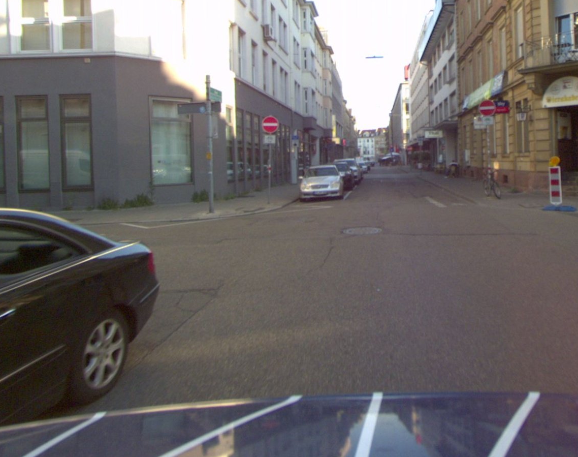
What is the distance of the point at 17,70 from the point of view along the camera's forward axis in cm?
1665

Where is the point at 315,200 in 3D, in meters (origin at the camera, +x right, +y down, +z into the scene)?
(1.27, -1.21, 19.91)

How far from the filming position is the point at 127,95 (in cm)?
1634

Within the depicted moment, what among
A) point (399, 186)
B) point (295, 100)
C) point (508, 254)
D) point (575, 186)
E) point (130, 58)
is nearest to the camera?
point (508, 254)

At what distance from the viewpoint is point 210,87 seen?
1770cm

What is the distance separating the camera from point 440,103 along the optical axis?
4085 centimetres

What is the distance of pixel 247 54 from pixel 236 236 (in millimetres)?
13869

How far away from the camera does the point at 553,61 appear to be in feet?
46.7

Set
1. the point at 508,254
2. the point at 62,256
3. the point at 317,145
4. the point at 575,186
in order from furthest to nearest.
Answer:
the point at 317,145
the point at 575,186
the point at 508,254
the point at 62,256

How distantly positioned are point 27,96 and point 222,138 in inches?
247

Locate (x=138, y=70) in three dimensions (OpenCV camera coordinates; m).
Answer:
(-4.93, -5.38, 16.39)

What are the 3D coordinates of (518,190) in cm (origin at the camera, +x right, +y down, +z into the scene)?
(940, -147, 1747)

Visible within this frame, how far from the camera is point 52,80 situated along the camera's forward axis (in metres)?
16.4

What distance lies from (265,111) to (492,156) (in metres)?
12.3

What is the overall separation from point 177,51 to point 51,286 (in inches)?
618

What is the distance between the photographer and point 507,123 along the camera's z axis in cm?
1975

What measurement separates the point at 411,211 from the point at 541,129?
250 inches

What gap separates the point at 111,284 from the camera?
3.76 meters

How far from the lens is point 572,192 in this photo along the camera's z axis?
14371 mm

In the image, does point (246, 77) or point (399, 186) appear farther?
point (399, 186)

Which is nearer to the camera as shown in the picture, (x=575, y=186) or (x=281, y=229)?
(x=281, y=229)

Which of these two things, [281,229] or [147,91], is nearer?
[281,229]

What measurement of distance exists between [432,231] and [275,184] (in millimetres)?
18440
